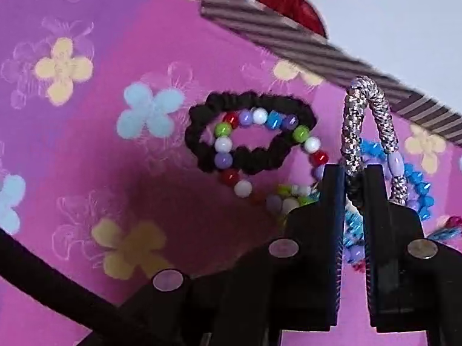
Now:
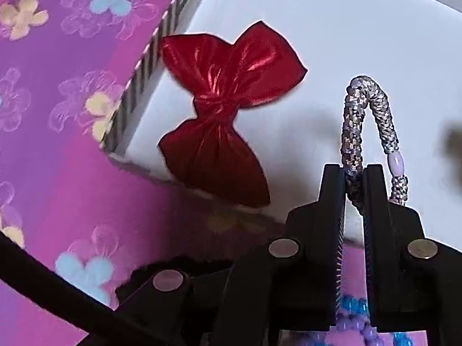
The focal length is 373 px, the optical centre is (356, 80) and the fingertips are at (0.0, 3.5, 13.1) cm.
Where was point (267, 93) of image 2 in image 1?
out of view
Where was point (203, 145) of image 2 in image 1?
[286, 0]
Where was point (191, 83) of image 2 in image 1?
out of view
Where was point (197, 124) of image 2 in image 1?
out of view
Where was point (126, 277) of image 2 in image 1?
[196, 104]
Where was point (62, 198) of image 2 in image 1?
[141, 36]
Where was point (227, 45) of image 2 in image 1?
out of view
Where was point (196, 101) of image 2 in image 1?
out of view
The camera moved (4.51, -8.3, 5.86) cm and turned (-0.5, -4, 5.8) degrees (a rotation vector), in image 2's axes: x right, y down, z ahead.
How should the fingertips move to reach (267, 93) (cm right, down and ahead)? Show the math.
Same point in image 1: out of view, so can't triangulate
Depth ≈ 21.2 cm
Right of the camera = (x − centre x) × depth / focal length = (267 − 356) × 21.2 / 373 = -5.1 cm
Down from the camera = (y − centre y) × depth / focal length = (93 − 80) × 21.2 / 373 = 0.7 cm
From the fingertips = (right, down, depth) − fingertips = (-5.1, 0.7, 21.2) − (0.0, 3.5, 13.1) = (-5.1, -2.8, 8.1) cm
Would the fingertips close on that exact spot? no
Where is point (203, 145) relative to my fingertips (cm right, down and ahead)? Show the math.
Same point in image 1: (286, 0)
Lens distortion: large, but it mostly cancels out here
With the camera's turn undone = (286, 0) rotated by (0.5, 4, -5.8) degrees = (305, 4)
Disparity in y = 4 − 145 = -141 px
Pixels from centre = 4 − 80 = -76 px
Depth = (focal length × move down − pixels from centre × move ahead) / disparity = (373 × (-8.3) − (-76) × 5.86) / (-141) = (-3095.9 − (-445.36)) / (-141) = -2650.54 / (-141) = 18.8 cm
Right of the camera ≈ -8.3 cm
Down from the camera ≈ 3.6 cm
From the fingertips = (right, down, depth) − fingertips = (-8.3, 3.6, 18.8) − (0.0, 3.5, 13.1) = (-8.3, 0.1, 5.7) cm
Would the fingertips close on that exact spot? no
